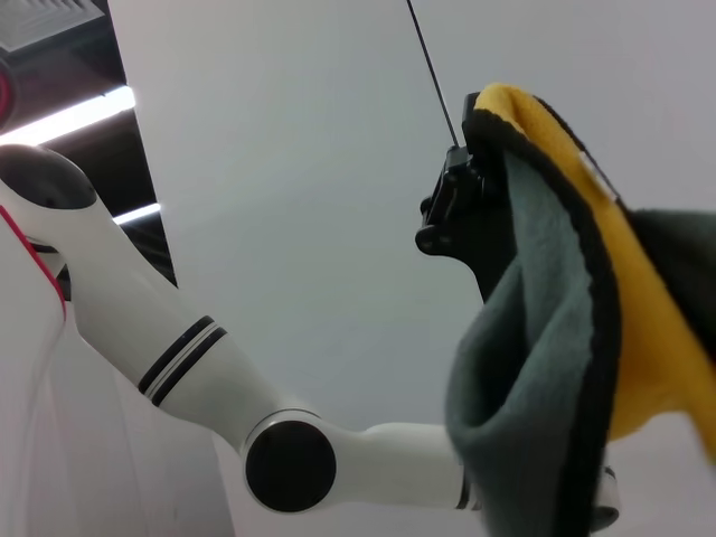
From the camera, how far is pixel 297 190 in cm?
87.8

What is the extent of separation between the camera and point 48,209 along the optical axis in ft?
1.555

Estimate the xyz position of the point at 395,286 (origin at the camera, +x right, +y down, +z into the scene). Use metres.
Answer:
(0.036, 0.021, 0.823)

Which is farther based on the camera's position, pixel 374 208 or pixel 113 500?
pixel 113 500

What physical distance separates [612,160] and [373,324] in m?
0.338

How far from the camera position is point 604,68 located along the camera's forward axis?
31.64 inches

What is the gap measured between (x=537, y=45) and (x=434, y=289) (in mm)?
321

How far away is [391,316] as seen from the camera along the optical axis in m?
0.819

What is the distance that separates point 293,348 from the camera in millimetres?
845

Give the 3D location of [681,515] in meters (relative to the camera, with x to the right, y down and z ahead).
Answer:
(0.327, 0.253, 0.706)

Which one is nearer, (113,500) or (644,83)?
(644,83)

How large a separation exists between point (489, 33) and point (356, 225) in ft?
0.948

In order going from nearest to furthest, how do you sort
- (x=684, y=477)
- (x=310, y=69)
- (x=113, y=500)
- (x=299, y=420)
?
(x=299, y=420) < (x=684, y=477) < (x=310, y=69) < (x=113, y=500)

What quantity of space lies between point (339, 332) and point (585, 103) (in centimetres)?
40.0

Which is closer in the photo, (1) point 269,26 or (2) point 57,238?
(2) point 57,238

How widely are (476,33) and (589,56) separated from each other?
0.457ft

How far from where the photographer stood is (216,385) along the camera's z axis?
1.573 ft

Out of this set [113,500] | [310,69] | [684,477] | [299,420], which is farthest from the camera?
[113,500]

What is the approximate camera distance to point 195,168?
91.9cm

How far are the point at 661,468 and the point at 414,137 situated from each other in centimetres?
46.8

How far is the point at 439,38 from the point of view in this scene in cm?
85.9

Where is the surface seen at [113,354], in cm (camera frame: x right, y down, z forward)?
(-17.8, 5.9, 48.1)

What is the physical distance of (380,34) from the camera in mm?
878
